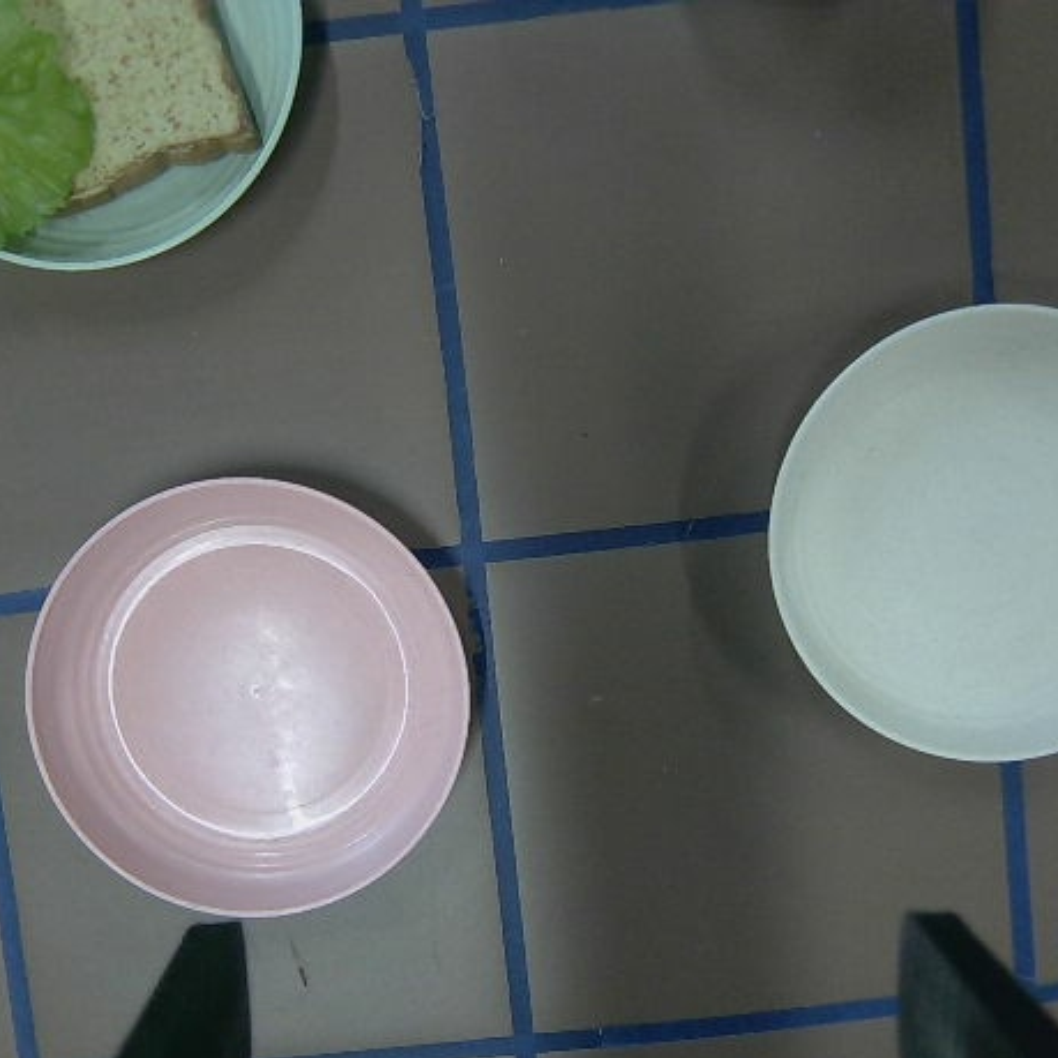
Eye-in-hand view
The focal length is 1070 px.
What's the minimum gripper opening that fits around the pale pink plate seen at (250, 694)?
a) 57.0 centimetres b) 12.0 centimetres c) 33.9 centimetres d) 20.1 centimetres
d
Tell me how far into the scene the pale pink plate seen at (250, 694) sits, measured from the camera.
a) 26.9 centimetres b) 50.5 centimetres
b
